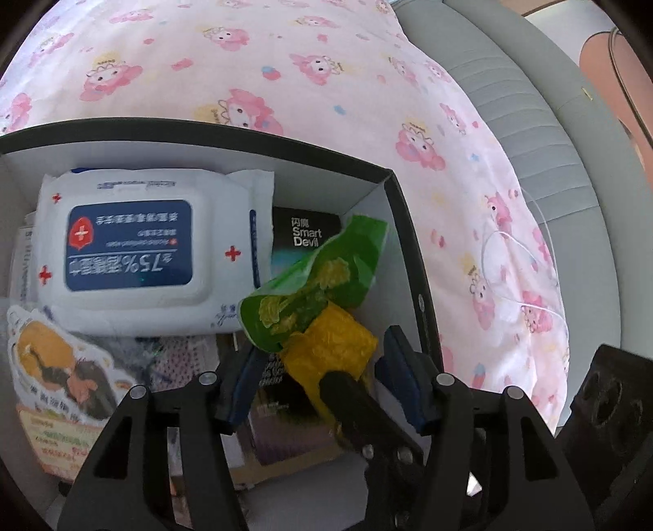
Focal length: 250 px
[request] Compute the norm of the vector from the white wipes pack at (131, 245) to pixel (169, 403). I need it in cm. Digits only.
[reply] 7.8
[request] Which is closer to the camera if you compare the pink cartoon bedcover at (286, 61) and the white wipes pack at (131, 245)?
[reply] white wipes pack
[request] Work out how far pixel (161, 331) is from the camera's viewpoint. I need it in cm. Digits only.
[reply] 10.3
[request] If I'm looking through this camera, how far away is pixel (227, 68) in cm? Digits only.
[reply] 22.5
[request] Between the pink cartoon bedcover at (286, 61) and pixel (399, 237), how far is it in cm? Digits only.
[reply] 30.8
[request] Of pixel (201, 296) and pixel (169, 403), which is a longer way from the camera?
[reply] pixel (201, 296)
